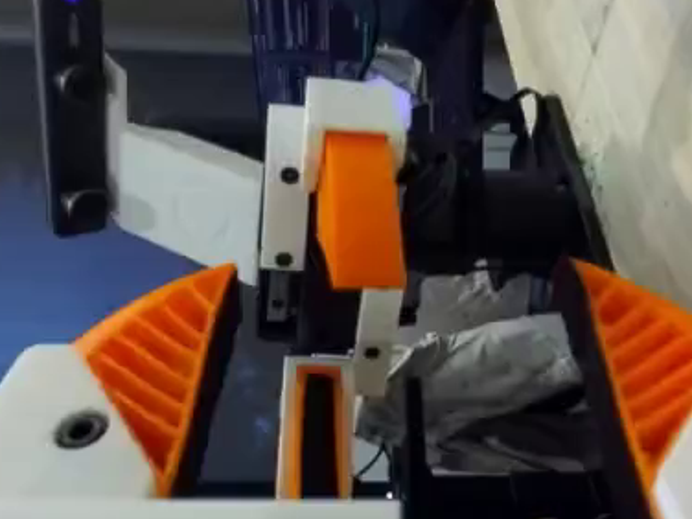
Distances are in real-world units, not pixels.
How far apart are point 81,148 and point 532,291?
3.629 ft

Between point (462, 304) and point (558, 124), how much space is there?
963 mm

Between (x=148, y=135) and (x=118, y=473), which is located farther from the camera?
(x=148, y=135)

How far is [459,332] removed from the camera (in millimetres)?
1353

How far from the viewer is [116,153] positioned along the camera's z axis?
333 mm

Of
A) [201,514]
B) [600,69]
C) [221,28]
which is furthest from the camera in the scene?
[221,28]

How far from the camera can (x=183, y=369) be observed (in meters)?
0.137

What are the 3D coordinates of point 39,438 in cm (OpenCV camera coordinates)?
(-5.0, 2.9, 11.5)

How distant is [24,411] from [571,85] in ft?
1.321

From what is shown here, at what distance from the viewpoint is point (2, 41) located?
7.434 feet

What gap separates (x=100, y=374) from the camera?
132 mm

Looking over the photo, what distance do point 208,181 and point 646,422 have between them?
0.790ft

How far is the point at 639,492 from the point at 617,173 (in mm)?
290

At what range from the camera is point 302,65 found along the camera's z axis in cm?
184.9

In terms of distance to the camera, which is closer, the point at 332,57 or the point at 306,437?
the point at 306,437

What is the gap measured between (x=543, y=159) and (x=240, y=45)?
1892mm

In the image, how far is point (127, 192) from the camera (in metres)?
0.340

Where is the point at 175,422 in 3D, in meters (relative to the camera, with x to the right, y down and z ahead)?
(-0.030, 0.029, 0.123)

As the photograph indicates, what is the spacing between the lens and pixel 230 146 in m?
0.344

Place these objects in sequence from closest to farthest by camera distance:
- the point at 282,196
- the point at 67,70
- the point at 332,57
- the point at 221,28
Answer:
the point at 282,196 < the point at 67,70 < the point at 332,57 < the point at 221,28

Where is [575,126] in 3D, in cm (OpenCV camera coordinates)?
(15.0, -8.8, 43.0)

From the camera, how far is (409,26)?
0.893 metres

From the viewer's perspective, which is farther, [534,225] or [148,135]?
[534,225]
